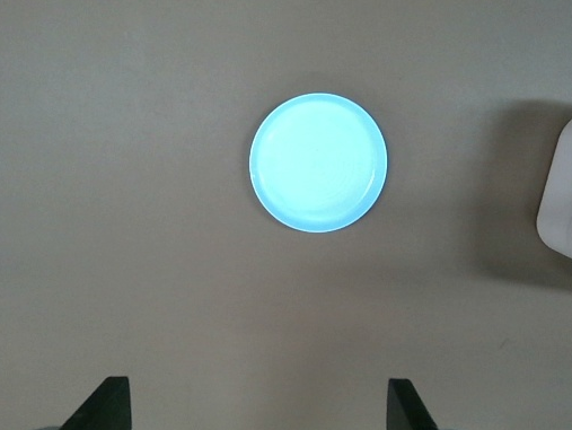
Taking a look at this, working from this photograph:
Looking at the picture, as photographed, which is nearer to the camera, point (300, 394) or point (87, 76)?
point (87, 76)

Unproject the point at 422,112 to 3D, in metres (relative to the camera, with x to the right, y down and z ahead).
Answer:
(0.186, -0.139, 0.603)

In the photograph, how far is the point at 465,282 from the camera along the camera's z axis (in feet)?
2.101

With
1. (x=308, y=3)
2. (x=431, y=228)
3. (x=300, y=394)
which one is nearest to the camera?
(x=308, y=3)

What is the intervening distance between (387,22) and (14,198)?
1.873ft

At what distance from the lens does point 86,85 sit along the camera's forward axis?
1.964 ft

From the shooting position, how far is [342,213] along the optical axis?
0.615m

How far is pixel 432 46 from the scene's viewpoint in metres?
0.590

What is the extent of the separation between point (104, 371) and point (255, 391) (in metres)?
0.237

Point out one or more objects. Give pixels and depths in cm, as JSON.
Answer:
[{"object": "blue plate", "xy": [318, 164], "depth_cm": 60.9}]

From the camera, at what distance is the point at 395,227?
0.628 meters

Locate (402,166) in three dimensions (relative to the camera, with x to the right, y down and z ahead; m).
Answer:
(0.162, -0.067, 0.615)

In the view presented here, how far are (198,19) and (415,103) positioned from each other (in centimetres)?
31.0

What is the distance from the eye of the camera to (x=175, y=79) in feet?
1.959

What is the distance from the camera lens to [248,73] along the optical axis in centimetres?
59.6

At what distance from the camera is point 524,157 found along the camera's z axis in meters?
0.612

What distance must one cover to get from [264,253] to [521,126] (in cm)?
39.9
